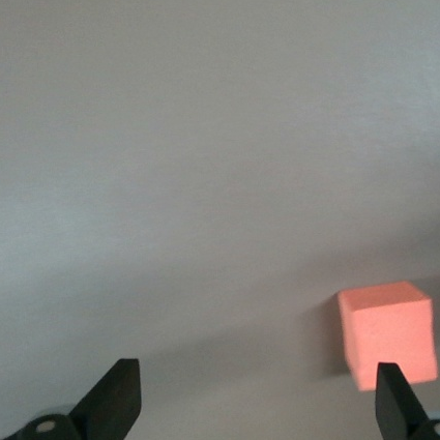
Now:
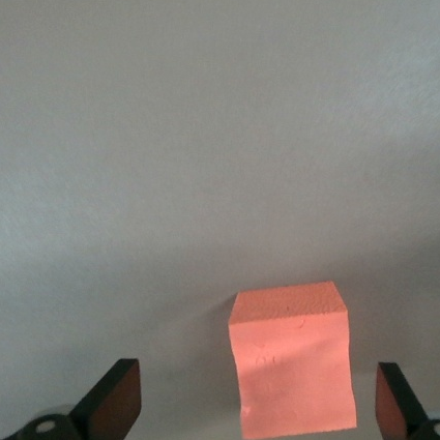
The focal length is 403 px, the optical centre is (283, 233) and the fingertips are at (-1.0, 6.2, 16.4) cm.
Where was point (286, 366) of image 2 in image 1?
[389, 339]
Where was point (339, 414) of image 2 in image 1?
[425, 370]
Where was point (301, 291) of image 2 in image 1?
[388, 288]
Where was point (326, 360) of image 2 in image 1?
[417, 334]
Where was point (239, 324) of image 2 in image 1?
[357, 311]
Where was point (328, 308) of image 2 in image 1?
[416, 297]
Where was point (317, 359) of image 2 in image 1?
[410, 333]
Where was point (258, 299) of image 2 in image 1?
[359, 295]
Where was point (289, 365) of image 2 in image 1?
[391, 338]
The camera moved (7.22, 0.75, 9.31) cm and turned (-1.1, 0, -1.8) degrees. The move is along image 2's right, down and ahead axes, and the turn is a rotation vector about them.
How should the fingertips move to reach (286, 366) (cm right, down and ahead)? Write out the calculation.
In image 1: (389, 339)
Lens distortion: small
With the camera's turn undone = (389, 339) rotated by (1.1, 0, 1.8) degrees = (385, 334)
Parallax in x = 385 - 286 = 99 px
Pixels from centre = 385 - 283 = 102 px
Depth = (focal length · move right - pixels from centre · move ahead) / parallax = (403 · 7.22 - 102 · 9.31) / 99 = (2909.66 - 949.62) / 99 = 1960.04 / 99 = 19.8 cm
Right of the camera = (x - centre x) · depth / focal length = (286 - 283) · 19.8 / 403 = 0.1 cm
Down from the camera = (y - centre y) · depth / focal length = (366 - 233) · 19.8 / 403 = 6.5 cm
From the fingertips = (right, down, depth) - fingertips = (0.1, 6.5, 19.8) - (-1.0, 6.2, 16.4) = (1.1, 0.3, 3.4) cm
Between the fingers? no
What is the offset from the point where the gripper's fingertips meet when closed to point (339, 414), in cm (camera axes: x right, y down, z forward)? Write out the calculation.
In image 1: (425, 370)
Lens distortion: small
With the camera's turn undone = (425, 370) rotated by (1.1, 0, 1.8) degrees = (420, 366)
Parallax in x = 420 - 339 = 81 px
Pixels from centre = 420 - 283 = 137 px
Depth = (focal length · move right - pixels from centre · move ahead) / parallax = (403 · 7.22 - 137 · 9.31) / 81 = (2909.66 - 1275.47) / 81 = 1634.19 / 81 = 20.2 cm
Right of the camera = (x - centre x) · depth / focal length = (339 - 283) · 20.2 / 403 = 2.8 cm
Down from the camera = (y - centre y) · depth / focal length = (414 - 233) · 20.2 / 403 = 9.1 cm
From the fingertips = (right, down, depth) - fingertips = (2.8, 9.1, 20.2) - (-1.0, 6.2, 16.4) = (3.8, 2.9, 3.8) cm
Between the fingers? no
